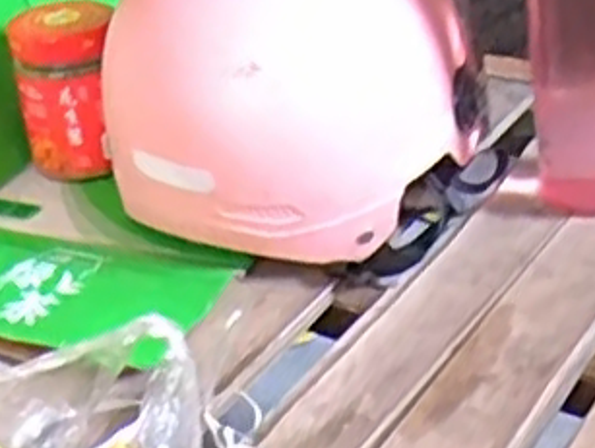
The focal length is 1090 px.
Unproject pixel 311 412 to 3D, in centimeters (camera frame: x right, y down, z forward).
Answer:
(0.7, 9.0, 52.2)

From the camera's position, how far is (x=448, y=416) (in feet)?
1.68

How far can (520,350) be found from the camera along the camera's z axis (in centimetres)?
54.4

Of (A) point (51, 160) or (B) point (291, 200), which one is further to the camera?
(A) point (51, 160)

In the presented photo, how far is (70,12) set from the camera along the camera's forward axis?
2.310 feet

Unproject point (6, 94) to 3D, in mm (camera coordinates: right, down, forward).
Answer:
(-199, -89, 745)

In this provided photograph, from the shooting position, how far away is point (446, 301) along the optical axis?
0.59 metres

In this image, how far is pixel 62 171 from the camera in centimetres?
72.7

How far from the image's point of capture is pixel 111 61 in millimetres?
624

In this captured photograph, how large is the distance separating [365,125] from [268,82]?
6.3cm

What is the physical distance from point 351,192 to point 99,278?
15.3cm

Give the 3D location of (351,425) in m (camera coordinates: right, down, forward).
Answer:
(0.026, 0.096, 0.516)

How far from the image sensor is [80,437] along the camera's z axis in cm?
53.2

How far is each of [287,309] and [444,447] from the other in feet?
0.48

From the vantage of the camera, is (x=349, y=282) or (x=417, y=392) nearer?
(x=417, y=392)

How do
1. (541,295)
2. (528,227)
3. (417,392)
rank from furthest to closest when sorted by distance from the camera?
(528,227), (541,295), (417,392)

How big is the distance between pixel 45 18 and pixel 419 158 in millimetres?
264

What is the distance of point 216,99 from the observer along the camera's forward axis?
566mm

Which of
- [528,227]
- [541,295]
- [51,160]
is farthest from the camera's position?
[51,160]

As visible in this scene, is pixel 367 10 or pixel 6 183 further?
pixel 6 183

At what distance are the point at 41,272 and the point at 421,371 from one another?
0.756 feet

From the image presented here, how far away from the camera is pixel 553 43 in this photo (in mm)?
622

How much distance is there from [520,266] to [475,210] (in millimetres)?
53
